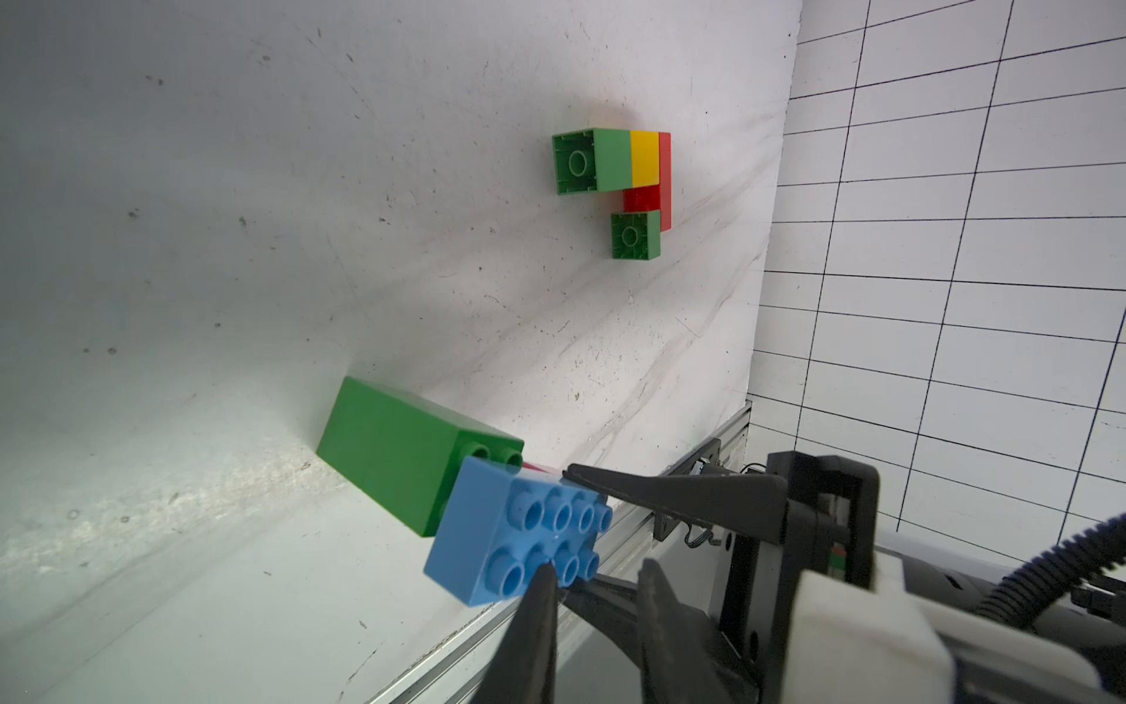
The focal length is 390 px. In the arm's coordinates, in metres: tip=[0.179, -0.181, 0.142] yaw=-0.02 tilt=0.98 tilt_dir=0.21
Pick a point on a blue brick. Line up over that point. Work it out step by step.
Blue brick: pixel (518, 521)
Where the gripper would land: (508, 534)
Gap right in the image ≈ 0.002 m
Gap up in the image ≈ 0.004 m
Image right, in the arm's axes = (cos(yaw), sin(yaw)) = (cos(-0.02), sin(-0.02)) = (1.000, -0.020)
Image up, in the arm's axes = (-sin(yaw), cos(yaw)) = (0.020, 1.000)
Move = gap right * image right + gap up * image up = 0.002 * (1.000, -0.020) + 0.004 * (0.020, 1.000) = (0.002, 0.004) m
Target = tip + move = (0.179, -0.181) + (0.002, 0.004) = (0.181, -0.177) m
Length of the move = sqrt(0.002^2 + 0.004^2) = 0.004 m
Lined up before the move (within 0.02 m)? 0.004 < 0.02, so yes
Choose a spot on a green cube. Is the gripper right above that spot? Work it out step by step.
Green cube: pixel (635, 228)
Where the gripper would land: (508, 534)
Gap right in the image ≈ 0.207 m
Gap up in the image ≈ 0.078 m
Image right, in the arm's axes = (cos(yaw), sin(yaw)) = (cos(-0.02), sin(-0.02)) = (1.000, -0.020)
Image up, in the arm's axes = (-sin(yaw), cos(yaw)) = (0.020, 1.000)
Move = gap right * image right + gap up * image up = 0.207 * (1.000, -0.020) + 0.078 * (0.020, 1.000) = (0.209, 0.074) m
Target = tip + move = (0.179, -0.181) + (0.209, 0.074) = (0.388, -0.107) m
Length of the move = sqrt(0.209^2 + 0.074^2) = 0.222 m
Lined up (within 0.02 m)? 0.222 >= 0.02, so no
